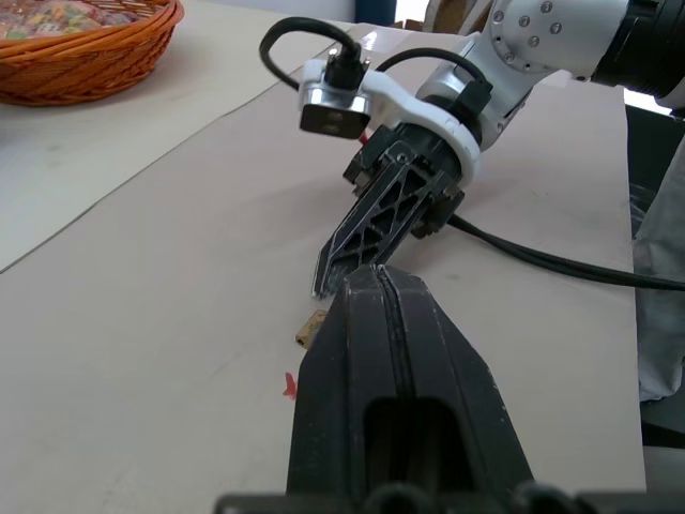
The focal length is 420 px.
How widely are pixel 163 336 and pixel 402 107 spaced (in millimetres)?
182

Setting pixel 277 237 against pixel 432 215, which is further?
pixel 277 237

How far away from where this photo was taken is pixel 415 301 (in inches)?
2.92

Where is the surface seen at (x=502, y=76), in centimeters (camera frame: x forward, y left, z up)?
(25.2, -9.5, 10.9)

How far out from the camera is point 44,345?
0.229 m

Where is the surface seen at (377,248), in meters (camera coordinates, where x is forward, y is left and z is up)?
(0.209, -0.017, 0.004)

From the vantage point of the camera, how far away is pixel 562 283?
10.33 inches

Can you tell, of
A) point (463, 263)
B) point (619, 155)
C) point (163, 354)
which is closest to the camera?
point (163, 354)

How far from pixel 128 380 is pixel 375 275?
183mm

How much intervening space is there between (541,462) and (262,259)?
19.0cm

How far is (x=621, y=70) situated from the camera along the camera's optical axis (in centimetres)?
23.6

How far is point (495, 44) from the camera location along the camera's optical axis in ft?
0.804

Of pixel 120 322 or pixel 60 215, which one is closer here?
pixel 120 322

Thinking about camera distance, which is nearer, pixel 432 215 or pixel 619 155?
pixel 432 215

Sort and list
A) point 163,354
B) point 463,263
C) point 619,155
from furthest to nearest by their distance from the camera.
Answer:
point 619,155, point 463,263, point 163,354

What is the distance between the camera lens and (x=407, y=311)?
72 millimetres

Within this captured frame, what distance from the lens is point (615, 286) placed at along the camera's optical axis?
0.261 metres

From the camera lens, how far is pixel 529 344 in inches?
9.07

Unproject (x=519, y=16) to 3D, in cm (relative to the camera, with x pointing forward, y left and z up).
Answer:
(23.1, -9.7, 13.3)

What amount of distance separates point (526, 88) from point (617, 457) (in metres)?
0.207

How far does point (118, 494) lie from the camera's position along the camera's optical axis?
17.6 centimetres

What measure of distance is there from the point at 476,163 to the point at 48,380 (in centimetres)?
25.4

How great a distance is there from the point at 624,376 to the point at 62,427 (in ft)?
0.920
